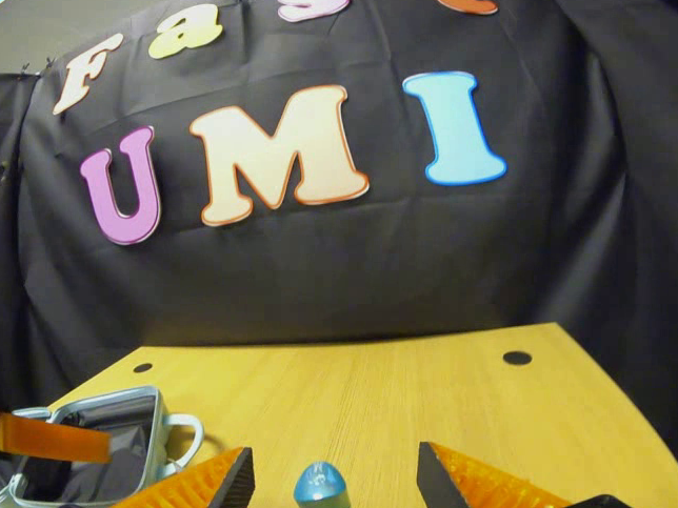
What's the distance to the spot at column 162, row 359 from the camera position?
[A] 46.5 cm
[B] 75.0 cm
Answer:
B
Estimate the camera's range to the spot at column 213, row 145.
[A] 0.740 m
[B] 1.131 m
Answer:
A
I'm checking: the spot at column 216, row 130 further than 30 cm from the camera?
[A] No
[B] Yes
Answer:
B
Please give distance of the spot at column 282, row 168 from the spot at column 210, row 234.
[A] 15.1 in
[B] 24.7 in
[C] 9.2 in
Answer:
C
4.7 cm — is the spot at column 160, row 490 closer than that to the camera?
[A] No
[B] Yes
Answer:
A
